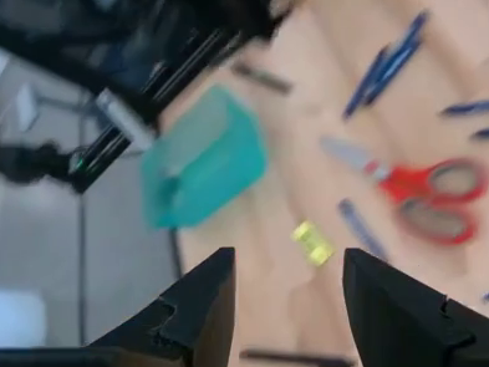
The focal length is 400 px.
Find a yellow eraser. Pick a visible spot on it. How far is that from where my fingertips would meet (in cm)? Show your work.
Where the fingertips would meet: at (293, 263), depth ~ 10.9 cm
Yellow eraser: at (306, 235), depth ~ 43.7 cm
Forward = object depth - fingertip depth = 43.7 - 10.9 = 32.8 cm
Right of the fingertips ~ 4.6 cm
Down from the fingertips ~ 2.6 cm
Straight-line distance = sqrt(forward**2 + right**2 + down**2) = sqrt(32.8**2 + 4.6**2 + 2.6**2) = 33.2 cm
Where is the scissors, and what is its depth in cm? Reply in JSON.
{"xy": [428, 190], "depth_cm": 36.1}
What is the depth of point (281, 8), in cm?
57.4
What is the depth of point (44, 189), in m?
3.355
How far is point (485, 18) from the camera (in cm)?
37.3
